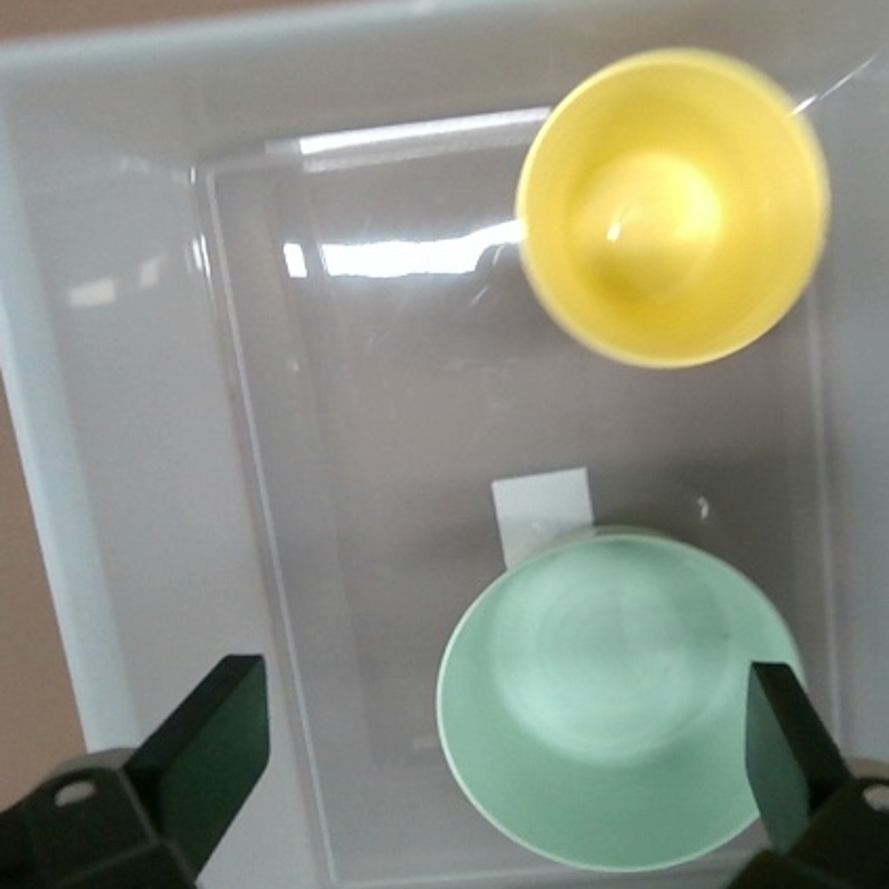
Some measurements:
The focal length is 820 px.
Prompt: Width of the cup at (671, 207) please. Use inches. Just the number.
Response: 3.1

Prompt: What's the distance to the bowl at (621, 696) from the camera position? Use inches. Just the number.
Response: 12.3

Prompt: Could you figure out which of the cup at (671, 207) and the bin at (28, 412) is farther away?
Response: cup

